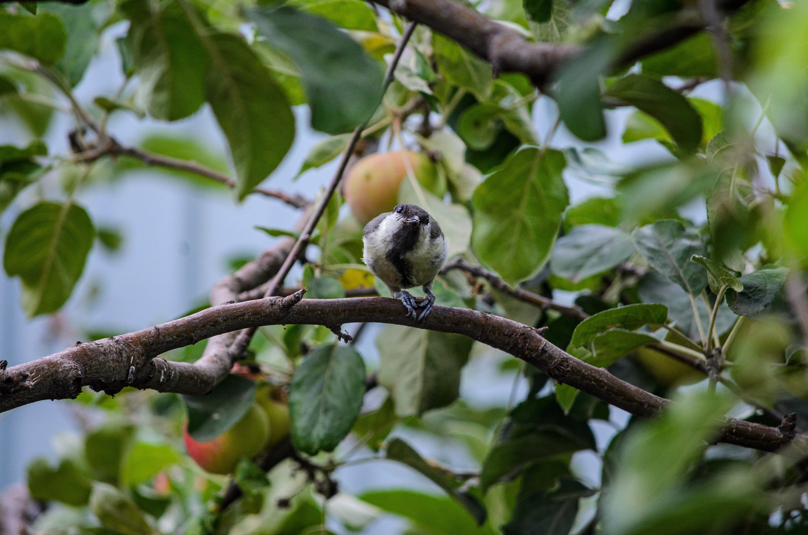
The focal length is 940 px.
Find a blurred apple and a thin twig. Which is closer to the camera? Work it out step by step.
Blurred apple: at (386, 182), depth: about 71.3 cm
Thin twig: at (321, 204), depth: about 57.9 cm
Compare the depths: 57.9 < 71.3
Answer: thin twig
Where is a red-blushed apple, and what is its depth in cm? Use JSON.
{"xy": [230, 443], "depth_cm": 69.2}
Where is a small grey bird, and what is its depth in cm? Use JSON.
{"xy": [406, 254], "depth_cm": 62.5}
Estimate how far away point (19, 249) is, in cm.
75.4
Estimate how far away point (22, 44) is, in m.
0.705
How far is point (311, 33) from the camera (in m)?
0.415
